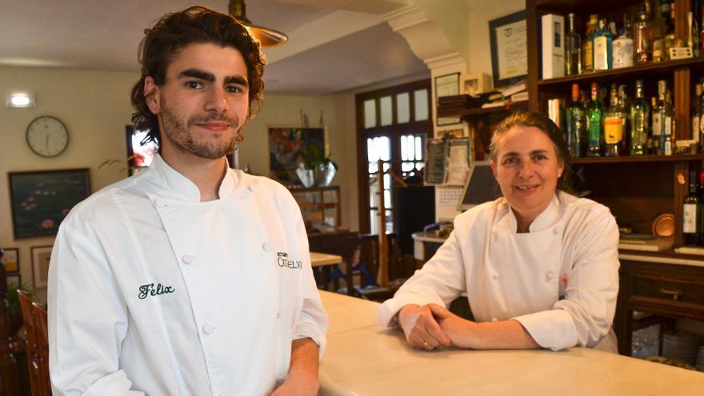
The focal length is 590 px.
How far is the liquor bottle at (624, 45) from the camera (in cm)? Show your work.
Opposite edges: (625, 14), (625, 67)
Physical span ≈ 25.8 cm
Span in the image = 67 - 14 = 53 px
Distance = focal length · physical span / span in the image = 590 · 25.8 / 53 = 287.2 cm
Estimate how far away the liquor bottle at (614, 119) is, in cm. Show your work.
Opposite edges: (614, 83), (614, 156)
Physical span ≈ 36.1 cm
Span in the image = 156 - 83 = 73 px
Distance = focal length · physical span / span in the image = 590 · 36.1 / 73 = 291.8 cm
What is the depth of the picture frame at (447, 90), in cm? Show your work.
Opposite edges: (447, 73), (447, 124)
Physical span ≈ 35.5 cm
Span in the image = 124 - 73 = 51 px
Distance = focal length · physical span / span in the image = 590 · 35.5 / 51 = 410.7 cm
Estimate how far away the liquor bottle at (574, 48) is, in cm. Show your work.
Opposite edges: (573, 13), (572, 75)
Physical span ≈ 33.1 cm
Span in the image = √((573 - 572)² + (75 - 13)²) = 62 px
Distance = focal length · physical span / span in the image = 590 · 33.1 / 62 = 315.0 cm
